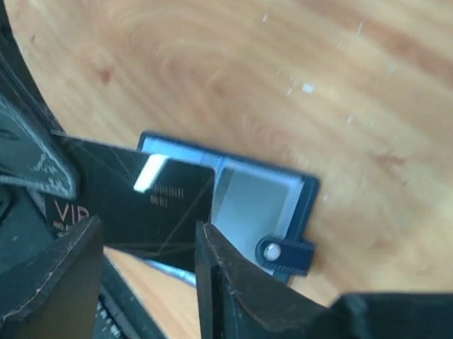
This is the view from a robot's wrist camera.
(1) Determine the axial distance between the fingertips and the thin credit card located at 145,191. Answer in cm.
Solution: 3.8 cm
